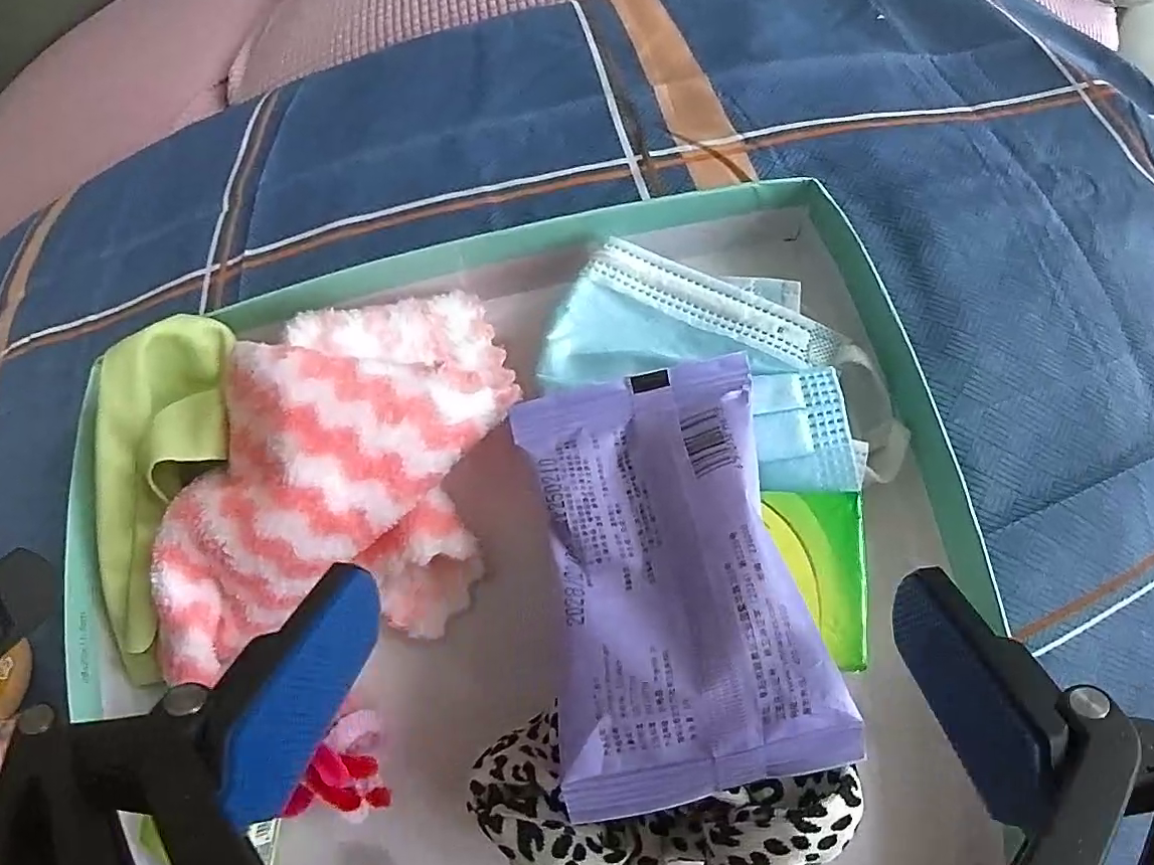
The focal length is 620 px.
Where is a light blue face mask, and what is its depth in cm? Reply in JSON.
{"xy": [639, 311], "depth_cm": 18.3}
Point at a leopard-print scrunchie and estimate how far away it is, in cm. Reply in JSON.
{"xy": [751, 838], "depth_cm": 9.8}
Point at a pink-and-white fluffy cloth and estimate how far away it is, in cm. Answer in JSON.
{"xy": [348, 420], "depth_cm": 14.5}
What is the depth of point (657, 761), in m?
0.107
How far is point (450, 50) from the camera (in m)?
0.292
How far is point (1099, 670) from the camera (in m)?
0.137
